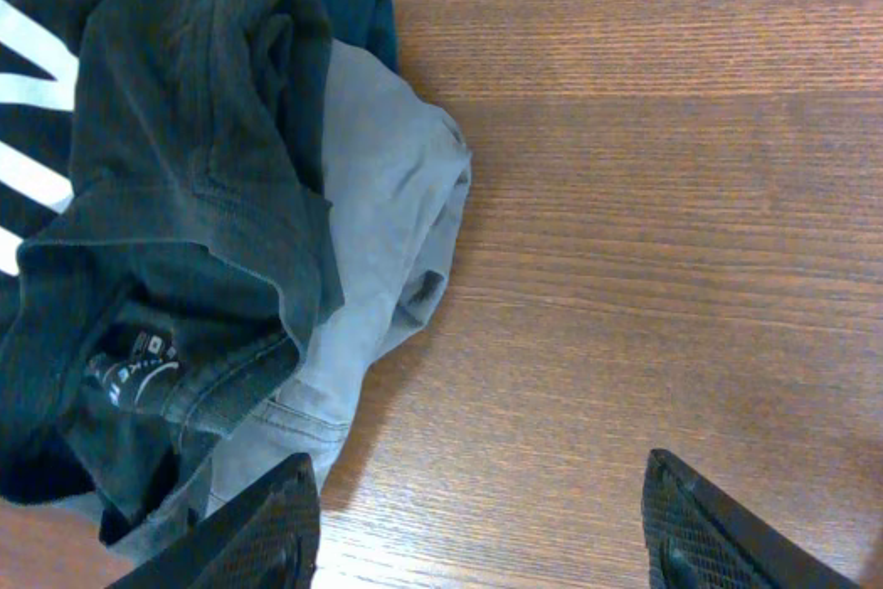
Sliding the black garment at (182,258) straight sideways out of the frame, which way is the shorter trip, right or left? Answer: left
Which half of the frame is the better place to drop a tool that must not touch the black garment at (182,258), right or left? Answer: right
